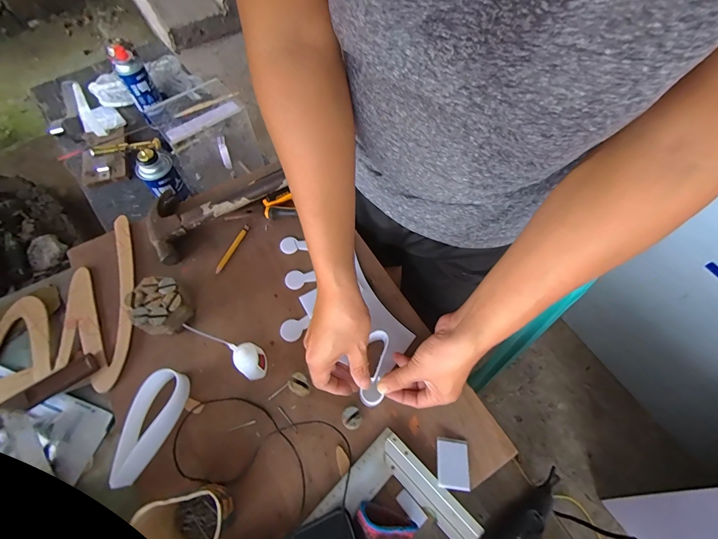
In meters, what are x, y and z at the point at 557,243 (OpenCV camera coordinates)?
(0.179, -0.024, 0.307)

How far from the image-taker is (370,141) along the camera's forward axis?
37.4 centimetres

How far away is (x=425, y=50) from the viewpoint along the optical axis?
0.244 m

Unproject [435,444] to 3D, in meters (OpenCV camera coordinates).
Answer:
(0.097, 0.223, 0.433)

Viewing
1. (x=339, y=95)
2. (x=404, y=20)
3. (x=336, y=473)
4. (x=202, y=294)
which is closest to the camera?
(x=404, y=20)

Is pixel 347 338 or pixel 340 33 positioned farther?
pixel 347 338

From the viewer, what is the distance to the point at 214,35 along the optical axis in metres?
2.026

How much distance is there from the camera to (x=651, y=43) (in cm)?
17.2

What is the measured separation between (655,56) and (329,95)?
0.246 m

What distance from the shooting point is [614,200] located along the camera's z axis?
273 mm

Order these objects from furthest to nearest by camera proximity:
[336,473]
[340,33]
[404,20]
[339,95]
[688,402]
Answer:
[688,402] → [336,473] → [339,95] → [340,33] → [404,20]

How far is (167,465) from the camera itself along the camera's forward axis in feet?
1.368

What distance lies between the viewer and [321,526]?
1.249ft

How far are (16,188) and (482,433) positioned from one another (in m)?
1.876

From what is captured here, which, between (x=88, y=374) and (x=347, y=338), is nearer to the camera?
(x=347, y=338)

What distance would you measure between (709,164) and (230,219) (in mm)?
567

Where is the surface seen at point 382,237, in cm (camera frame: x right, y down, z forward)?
(3.8, -5.2, 54.9)

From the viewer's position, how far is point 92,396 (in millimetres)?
473

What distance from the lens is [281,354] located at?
0.485 metres

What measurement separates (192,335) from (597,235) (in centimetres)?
50.1

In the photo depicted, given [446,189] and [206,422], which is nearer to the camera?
[446,189]

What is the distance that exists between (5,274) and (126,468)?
1.221 meters

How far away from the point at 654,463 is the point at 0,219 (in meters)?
2.367
